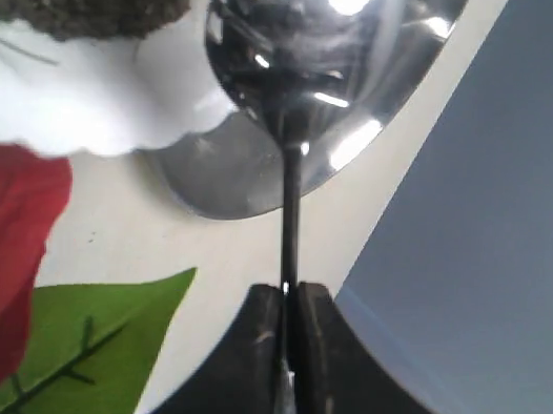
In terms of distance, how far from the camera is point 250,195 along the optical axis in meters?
0.335

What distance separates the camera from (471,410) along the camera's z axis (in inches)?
37.71

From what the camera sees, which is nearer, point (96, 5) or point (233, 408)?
point (233, 408)

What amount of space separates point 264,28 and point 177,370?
412mm

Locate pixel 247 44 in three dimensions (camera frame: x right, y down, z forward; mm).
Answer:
(-6, -33, 104)

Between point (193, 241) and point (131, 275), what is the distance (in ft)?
0.146

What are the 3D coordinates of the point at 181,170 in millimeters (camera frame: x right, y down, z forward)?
(-49, -19, 270)

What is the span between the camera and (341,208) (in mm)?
485

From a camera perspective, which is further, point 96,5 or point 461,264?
point 461,264

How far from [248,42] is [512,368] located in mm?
916

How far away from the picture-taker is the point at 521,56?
71.8 cm

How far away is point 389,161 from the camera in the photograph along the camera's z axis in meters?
0.490

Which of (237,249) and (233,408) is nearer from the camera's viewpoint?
(233,408)

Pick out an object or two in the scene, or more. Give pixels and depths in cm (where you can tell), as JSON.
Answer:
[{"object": "white pot", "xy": [93, 109], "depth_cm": 11.1}, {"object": "round steel plate", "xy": [430, 15]}, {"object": "silver spoon", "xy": [292, 48], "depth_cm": 10.3}]

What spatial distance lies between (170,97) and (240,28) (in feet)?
0.109

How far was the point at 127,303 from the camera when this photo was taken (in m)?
0.155

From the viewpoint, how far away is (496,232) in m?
0.818

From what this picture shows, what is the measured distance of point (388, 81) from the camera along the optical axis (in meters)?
0.363
